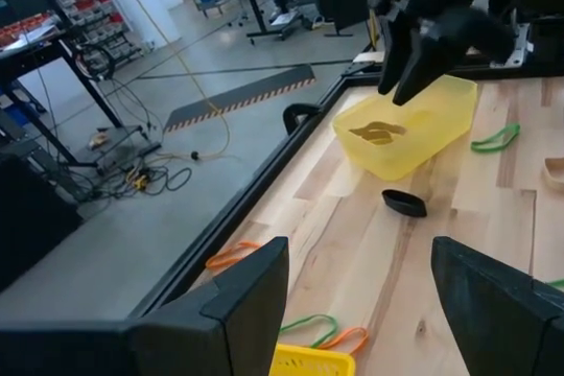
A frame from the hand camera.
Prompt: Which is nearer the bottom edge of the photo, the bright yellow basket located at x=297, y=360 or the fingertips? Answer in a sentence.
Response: The bright yellow basket located at x=297, y=360 is closer to the bottom edge than the fingertips.

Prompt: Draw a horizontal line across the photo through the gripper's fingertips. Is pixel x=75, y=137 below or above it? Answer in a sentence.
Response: In the photo, pixel x=75, y=137 is above the gripper's fingertips.

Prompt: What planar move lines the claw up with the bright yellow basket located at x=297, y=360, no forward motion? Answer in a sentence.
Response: I'd say 3.7 centimeters to the left and 16.0 centimeters down.

